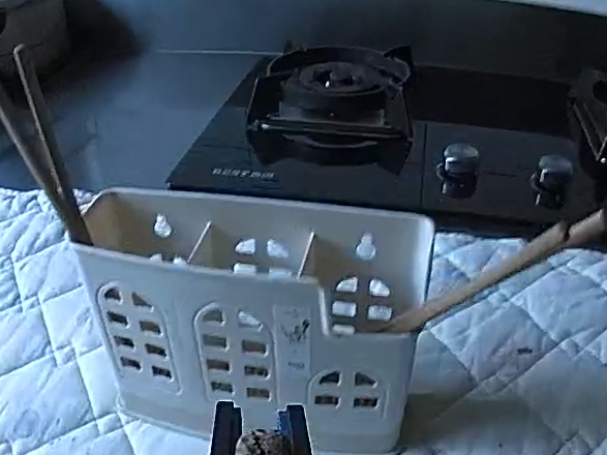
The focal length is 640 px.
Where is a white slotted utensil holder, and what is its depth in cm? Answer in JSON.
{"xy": [243, 300], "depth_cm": 31.9}
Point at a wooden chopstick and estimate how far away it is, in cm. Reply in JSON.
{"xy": [54, 155], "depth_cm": 32.0}
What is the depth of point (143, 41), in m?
1.085
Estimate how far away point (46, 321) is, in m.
0.503
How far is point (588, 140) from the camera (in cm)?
72.5
